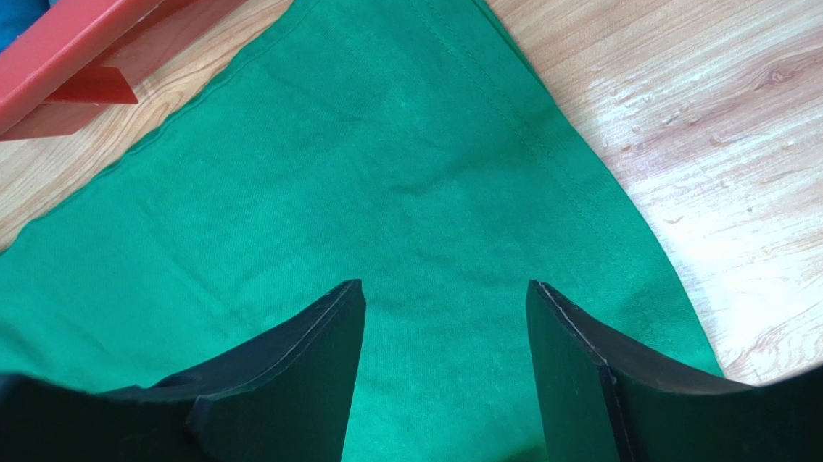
How much reach is still needed along the approach axis to get level with the green cloth @ [375, 156]?
about 3.5 inches

In this wrist-cam shot, is the green cloth @ [375, 156] right of the fingers?
nope

